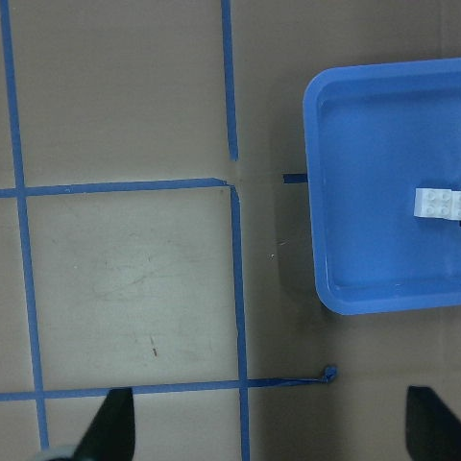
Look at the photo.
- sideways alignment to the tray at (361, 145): 12.8 cm right.
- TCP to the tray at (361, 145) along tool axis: 35.8 cm.
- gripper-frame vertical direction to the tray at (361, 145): Up.
